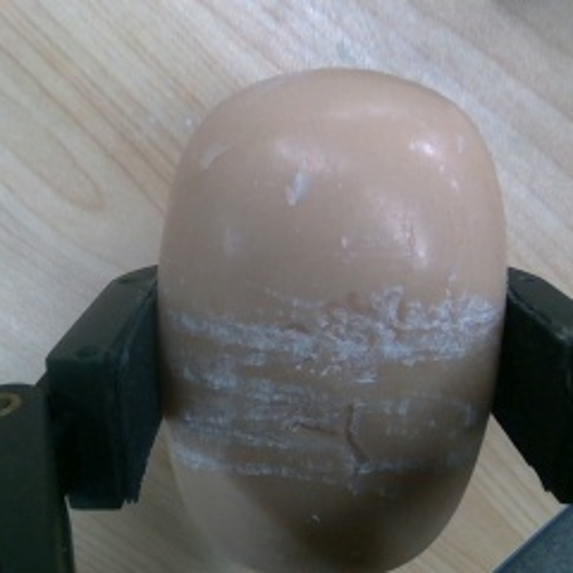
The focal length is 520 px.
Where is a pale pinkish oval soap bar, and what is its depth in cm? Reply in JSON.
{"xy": [330, 311], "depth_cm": 7.4}
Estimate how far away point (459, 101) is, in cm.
11.8
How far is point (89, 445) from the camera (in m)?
0.07
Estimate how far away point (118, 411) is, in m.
0.07
